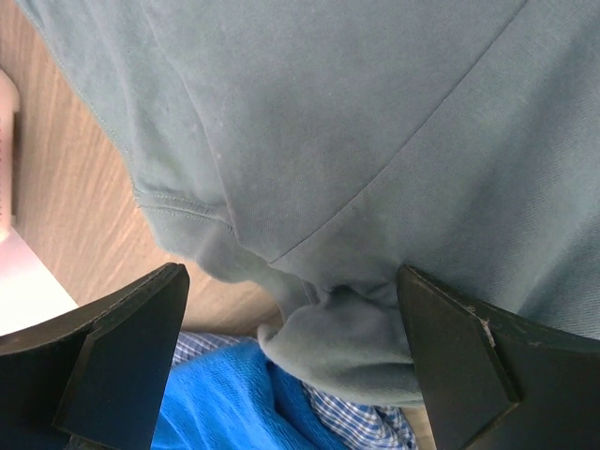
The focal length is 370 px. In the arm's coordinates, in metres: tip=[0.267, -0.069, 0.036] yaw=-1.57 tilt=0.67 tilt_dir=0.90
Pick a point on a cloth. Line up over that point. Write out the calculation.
Cloth: at (313, 145)
Going straight down, the gripper lands at: (302, 262)
Offset right in the image ≈ -0.001 m
Offset up in the image ≈ 0.048 m
Image right, in the arm's axes = (cos(yaw), sin(yaw)) = (cos(-1.57), sin(-1.57)) = (0.001, -1.000)
Image up, in the arm's axes = (-sin(yaw), cos(yaw)) = (1.000, 0.001)
Move = offset right · image right + offset up · image up = -0.001 · (0.001, -1.000) + 0.048 · (1.000, 0.001) = (0.048, 0.001) m
Goal = tip + move = (0.267, -0.069) + (0.048, 0.001) = (0.315, -0.068) m
Length of the move = √(0.048² + 0.001²) = 0.048 m
Lined up before the move (within 0.02 m)? 0.048 ≥ 0.02, so no
